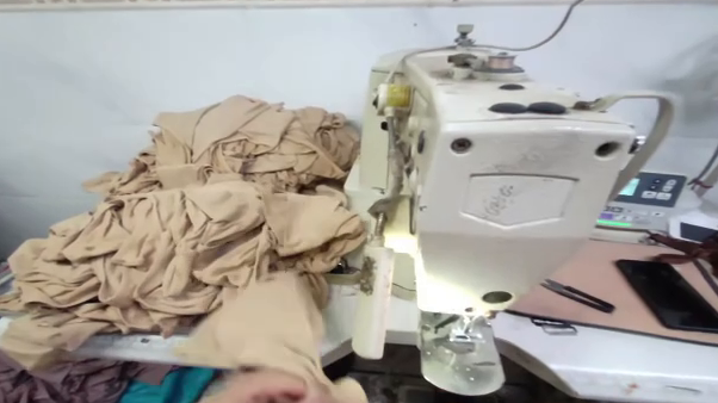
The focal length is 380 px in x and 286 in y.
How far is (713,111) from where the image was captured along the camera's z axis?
0.857 m

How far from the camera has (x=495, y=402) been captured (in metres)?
1.113

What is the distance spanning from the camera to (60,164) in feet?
4.205

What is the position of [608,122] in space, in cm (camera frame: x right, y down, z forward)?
(10.7, -4.4, 16.7)

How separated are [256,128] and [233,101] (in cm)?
13.4

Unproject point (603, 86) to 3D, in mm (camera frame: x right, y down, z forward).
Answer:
(506, -312, 810)

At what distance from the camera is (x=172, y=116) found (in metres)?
0.852

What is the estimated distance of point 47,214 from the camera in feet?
4.845

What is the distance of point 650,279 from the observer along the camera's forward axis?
0.988 m

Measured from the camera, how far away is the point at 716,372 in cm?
45.6

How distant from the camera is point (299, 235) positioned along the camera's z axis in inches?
22.49

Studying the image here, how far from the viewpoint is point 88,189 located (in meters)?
0.889

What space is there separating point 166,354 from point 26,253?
357 mm

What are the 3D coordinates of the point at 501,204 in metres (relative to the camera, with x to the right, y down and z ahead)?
(0.071, 0.003, 0.190)

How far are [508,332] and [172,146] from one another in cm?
77.6
